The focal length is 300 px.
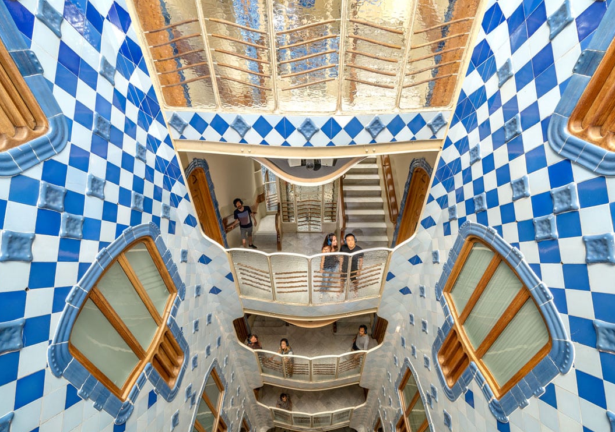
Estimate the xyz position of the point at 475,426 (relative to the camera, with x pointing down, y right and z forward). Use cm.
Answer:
(230, 184, 328)

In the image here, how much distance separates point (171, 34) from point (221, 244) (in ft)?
11.5

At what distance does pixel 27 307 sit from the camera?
2033 millimetres

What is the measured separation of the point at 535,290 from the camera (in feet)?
7.78

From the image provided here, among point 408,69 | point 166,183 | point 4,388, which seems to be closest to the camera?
point 4,388

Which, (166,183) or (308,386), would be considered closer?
(166,183)

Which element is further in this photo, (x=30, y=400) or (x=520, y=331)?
(x=520, y=331)

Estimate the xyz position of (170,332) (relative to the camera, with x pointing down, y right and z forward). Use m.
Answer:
(1.46, -1.72, 3.77)

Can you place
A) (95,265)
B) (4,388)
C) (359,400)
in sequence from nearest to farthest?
(4,388), (95,265), (359,400)

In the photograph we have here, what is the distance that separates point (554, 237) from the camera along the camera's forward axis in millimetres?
2194

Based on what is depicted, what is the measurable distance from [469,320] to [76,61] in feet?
14.7

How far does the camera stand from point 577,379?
2083 millimetres

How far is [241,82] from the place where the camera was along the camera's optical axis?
124 inches

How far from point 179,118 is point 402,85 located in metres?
2.50

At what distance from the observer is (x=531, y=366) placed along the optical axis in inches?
98.3

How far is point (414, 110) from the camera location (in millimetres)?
3394

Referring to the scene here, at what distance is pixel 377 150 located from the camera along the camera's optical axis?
11.8 ft

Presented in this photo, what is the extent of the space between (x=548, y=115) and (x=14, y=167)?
3.65 meters

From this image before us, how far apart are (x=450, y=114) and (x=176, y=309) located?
13.5ft

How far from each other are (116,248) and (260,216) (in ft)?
16.3

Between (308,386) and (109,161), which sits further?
(308,386)

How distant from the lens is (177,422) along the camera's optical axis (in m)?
4.01

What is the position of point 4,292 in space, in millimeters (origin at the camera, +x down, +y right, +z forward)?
(482, -1907, 1883)
